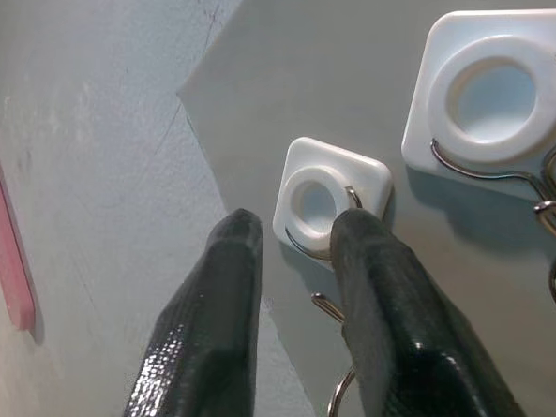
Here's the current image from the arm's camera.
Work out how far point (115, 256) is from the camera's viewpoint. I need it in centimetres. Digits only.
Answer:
25.5
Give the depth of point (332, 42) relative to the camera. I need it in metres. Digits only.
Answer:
0.120
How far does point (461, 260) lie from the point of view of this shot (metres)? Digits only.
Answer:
0.098
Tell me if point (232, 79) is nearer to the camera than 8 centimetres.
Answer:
Nope
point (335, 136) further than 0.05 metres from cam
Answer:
Yep
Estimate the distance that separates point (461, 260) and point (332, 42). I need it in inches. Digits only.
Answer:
3.0
